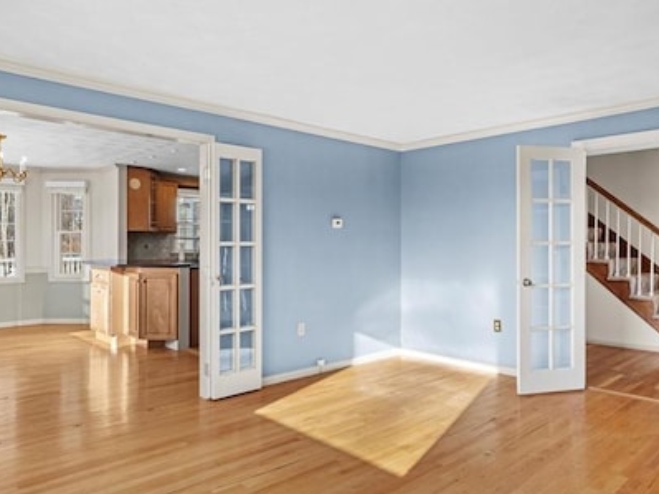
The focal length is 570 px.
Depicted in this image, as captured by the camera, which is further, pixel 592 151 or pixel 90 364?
pixel 90 364

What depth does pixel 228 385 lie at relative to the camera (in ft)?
15.5

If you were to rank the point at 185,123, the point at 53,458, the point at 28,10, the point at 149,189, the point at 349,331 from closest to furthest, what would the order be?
the point at 28,10
the point at 53,458
the point at 185,123
the point at 349,331
the point at 149,189

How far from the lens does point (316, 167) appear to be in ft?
18.4

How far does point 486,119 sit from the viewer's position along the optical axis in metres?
5.25

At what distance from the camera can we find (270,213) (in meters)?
5.19

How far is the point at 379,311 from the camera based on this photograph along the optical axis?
6217mm

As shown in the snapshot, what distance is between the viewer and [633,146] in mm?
4801

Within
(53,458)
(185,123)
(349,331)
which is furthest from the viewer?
(349,331)

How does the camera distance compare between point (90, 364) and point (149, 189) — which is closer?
point (90, 364)

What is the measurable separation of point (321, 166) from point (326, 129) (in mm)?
354

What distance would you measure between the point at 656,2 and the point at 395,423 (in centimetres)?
294

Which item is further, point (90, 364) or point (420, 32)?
point (90, 364)

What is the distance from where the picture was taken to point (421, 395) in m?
4.76

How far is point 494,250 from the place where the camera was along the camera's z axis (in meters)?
5.63

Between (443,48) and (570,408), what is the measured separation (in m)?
2.89

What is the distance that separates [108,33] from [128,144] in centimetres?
350

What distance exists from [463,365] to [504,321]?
660mm

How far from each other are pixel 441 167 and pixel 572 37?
2.84 m

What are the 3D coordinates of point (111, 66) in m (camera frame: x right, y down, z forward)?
(-1.42, -1.17, 3.73)

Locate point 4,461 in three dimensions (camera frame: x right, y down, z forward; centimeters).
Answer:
(-194, 128, 333)

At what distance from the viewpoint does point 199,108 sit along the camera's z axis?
4660 millimetres

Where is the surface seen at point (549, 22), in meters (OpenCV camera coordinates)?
(1.15, -1.18, 3.04)
